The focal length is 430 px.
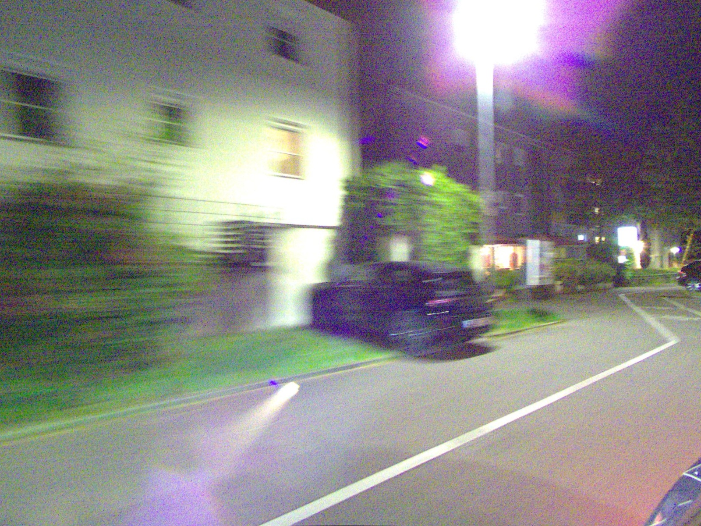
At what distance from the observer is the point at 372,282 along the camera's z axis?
794 cm

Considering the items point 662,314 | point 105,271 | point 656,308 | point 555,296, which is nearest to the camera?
point 105,271

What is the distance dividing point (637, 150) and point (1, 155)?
3370 centimetres

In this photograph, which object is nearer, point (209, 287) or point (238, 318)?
point (209, 287)

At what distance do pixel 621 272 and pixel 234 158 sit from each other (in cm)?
2695

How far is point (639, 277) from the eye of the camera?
28.4 meters

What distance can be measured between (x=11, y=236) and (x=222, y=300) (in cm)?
346

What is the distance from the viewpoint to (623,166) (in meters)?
28.3

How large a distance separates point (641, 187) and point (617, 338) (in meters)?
27.4

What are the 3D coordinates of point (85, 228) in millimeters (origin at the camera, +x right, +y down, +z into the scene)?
(-2767, -351, 4524)

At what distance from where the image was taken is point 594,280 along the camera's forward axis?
23253 mm

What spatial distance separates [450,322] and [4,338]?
549cm

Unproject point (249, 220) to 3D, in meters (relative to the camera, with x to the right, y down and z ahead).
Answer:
(-2.28, -0.93, 9.75)

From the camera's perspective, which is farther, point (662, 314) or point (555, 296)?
point (555, 296)

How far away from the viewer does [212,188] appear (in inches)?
363

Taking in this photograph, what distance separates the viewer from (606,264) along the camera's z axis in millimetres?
24883

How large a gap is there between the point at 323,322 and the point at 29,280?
18.6ft

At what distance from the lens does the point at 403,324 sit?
7237 millimetres

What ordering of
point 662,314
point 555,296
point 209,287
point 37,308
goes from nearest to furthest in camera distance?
1. point 37,308
2. point 209,287
3. point 662,314
4. point 555,296

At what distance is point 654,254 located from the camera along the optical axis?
139 feet

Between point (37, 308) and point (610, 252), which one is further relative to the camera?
point (610, 252)

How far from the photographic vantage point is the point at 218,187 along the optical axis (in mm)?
9315

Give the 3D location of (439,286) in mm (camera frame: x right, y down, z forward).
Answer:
(1431, 356, 6991)
